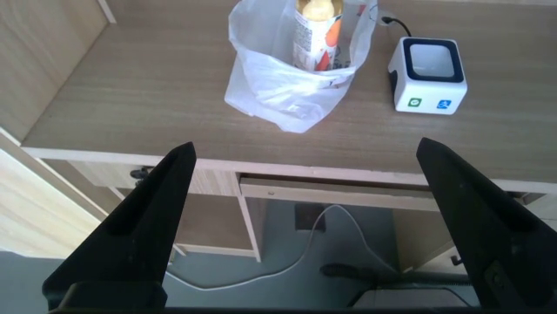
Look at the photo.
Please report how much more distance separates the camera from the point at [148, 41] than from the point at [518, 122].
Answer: 0.119 m
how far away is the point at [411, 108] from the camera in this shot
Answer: 0.439 m
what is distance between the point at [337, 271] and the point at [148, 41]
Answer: 0.851 m
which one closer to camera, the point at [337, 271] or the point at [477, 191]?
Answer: the point at [477, 191]
